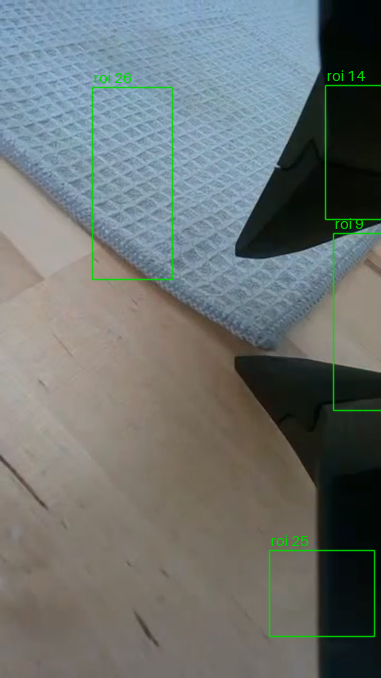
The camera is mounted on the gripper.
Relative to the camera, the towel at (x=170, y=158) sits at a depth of 14.7 cm.
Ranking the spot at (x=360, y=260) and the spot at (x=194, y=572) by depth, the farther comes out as the spot at (x=360, y=260).
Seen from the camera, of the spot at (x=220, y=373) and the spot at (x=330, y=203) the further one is the spot at (x=220, y=373).
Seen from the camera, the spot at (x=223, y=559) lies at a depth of 8.2 cm.
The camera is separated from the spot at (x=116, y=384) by 9.6 cm.
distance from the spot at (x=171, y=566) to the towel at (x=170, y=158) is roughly 14.7 cm
